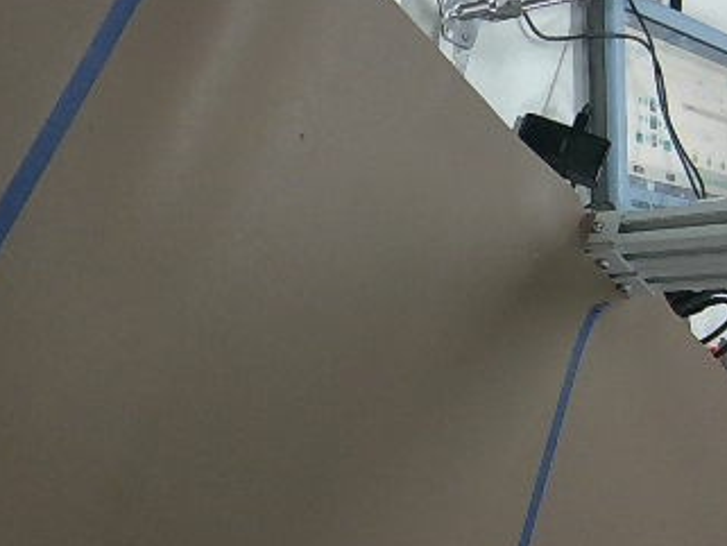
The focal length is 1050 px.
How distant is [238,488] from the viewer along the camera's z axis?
0.508m

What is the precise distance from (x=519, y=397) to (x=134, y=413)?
288 mm

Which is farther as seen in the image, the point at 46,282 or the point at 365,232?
the point at 365,232

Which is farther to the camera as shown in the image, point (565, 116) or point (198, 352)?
point (565, 116)

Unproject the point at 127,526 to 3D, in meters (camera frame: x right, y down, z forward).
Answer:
(-0.104, 0.112, 0.462)

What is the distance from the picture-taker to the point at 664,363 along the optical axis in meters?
0.808

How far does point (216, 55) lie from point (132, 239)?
0.346 feet

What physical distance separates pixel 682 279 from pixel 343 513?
1.008 ft

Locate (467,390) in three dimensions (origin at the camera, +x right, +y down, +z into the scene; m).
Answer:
(0.062, 0.071, 0.638)

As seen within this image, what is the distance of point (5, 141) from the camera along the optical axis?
430 mm

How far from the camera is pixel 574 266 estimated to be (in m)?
0.727

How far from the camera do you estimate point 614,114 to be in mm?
927

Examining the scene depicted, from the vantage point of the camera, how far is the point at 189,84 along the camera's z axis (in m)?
0.501

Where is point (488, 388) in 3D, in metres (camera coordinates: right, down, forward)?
(0.076, 0.071, 0.652)

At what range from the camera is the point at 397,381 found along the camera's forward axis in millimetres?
594

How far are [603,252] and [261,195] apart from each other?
295mm

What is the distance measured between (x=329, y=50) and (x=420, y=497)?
255 millimetres

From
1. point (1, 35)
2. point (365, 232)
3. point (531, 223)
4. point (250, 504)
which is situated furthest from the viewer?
point (531, 223)

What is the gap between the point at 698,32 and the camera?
41.08 inches

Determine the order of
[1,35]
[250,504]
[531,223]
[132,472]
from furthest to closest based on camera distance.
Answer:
[531,223] > [250,504] > [132,472] > [1,35]

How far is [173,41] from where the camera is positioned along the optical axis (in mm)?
496

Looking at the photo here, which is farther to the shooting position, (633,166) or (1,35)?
(633,166)

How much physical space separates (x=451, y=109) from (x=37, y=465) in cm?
33.5
